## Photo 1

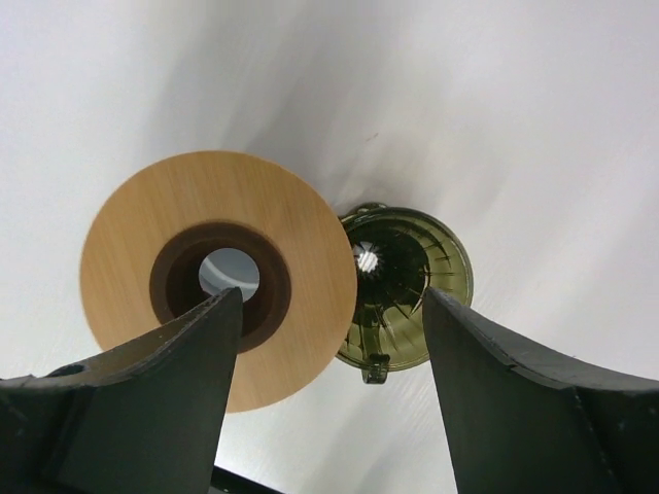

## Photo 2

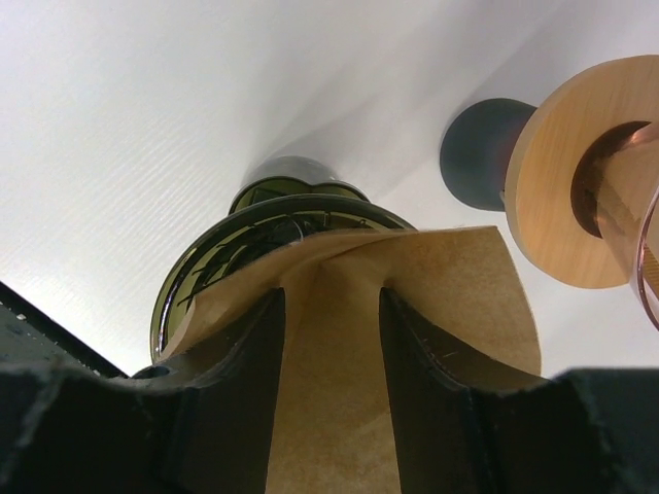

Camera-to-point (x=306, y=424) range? 0.150m
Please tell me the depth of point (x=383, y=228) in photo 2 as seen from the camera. 0.129m
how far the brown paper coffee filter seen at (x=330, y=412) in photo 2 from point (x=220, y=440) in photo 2 0.088m
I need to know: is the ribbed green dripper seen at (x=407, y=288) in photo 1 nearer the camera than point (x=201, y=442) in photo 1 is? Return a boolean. false
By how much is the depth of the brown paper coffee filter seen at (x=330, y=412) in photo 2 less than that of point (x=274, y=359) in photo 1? 0.039m
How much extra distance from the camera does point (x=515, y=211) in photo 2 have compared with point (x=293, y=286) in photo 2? 0.073m
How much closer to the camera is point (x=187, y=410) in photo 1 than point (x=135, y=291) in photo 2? 0.243m
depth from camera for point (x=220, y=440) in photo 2 0.069m
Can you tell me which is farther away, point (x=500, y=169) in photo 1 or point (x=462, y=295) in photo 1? point (x=500, y=169) in photo 1
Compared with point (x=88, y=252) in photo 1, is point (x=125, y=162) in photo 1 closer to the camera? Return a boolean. false
